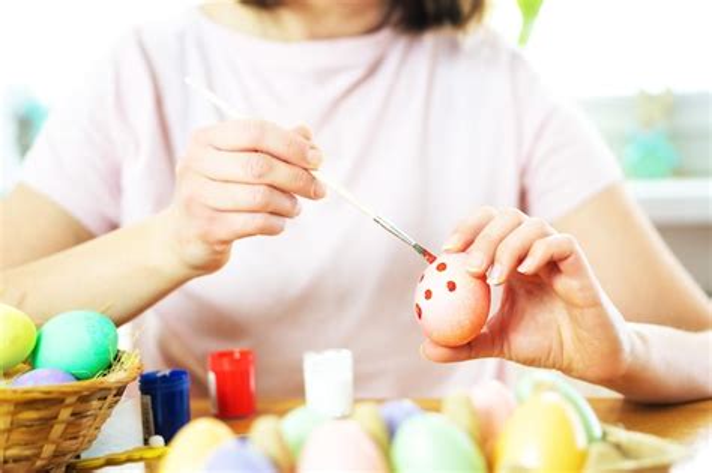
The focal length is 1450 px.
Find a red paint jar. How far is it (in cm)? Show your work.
Position in the image: (232, 383)
Endpoints: (230, 350), (233, 416)
Span in pixels = sqrt((233 - 230)^2 + (416 - 350)^2) = 66 px
Actual span ≈ 4.5 cm
Distance = focal length * actual span / span in pixels = 1450 * 4.5 / 66 = 98.9 cm
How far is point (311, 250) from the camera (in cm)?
120.5
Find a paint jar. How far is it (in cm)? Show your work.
Position in the image: (164, 403)
Endpoints: (165, 442), (168, 370)
Span in pixels = sqrt((168 - 165)^2 + (442 - 370)^2) = 72 px
Actual span ≈ 4.6 cm
Distance = focal length * actual span / span in pixels = 1450 * 4.6 / 72 = 92.6 cm
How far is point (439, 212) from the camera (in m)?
1.241
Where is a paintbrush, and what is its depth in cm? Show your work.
Position in the image: (320, 176)
Endpoints: (185, 80), (434, 257)
Span in pixels = sqrt((434 - 185)^2 + (257 - 80)^2) = 305 px
Actual span ≈ 19.0 cm
Distance = focal length * actual span / span in pixels = 1450 * 19.0 / 305 = 90.3 cm
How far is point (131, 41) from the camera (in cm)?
122.8
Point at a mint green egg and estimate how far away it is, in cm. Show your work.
Position in the image: (77, 344)
Endpoints: (32, 353), (117, 338)
Span in pixels = sqrt((117 - 32)^2 + (353 - 338)^2) = 86 px
Actual span ≈ 5.1 cm
Distance = focal length * actual span / span in pixels = 1450 * 5.1 / 86 = 86.0 cm
